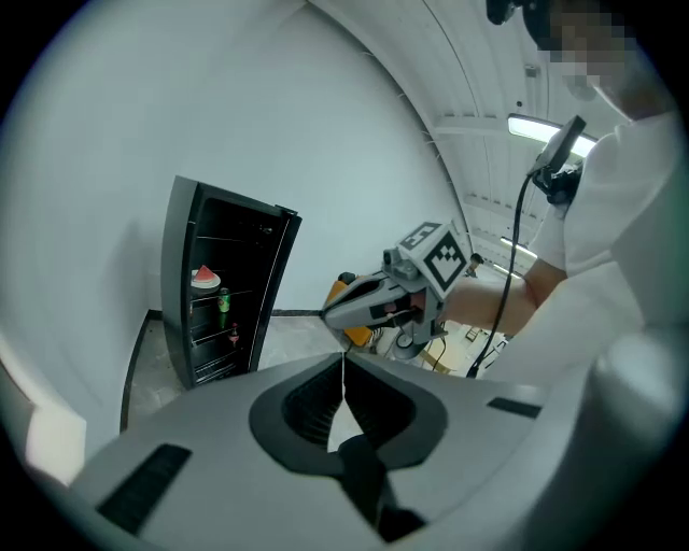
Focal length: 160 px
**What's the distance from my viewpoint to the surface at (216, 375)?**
701 mm or so.

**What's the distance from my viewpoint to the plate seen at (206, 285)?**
522 mm or so.

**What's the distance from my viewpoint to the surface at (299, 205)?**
1234 mm or so.

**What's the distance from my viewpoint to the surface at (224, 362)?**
764 mm or so.

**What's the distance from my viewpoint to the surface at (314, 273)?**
1634 mm or so.

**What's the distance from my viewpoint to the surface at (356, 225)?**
1652 mm or so.

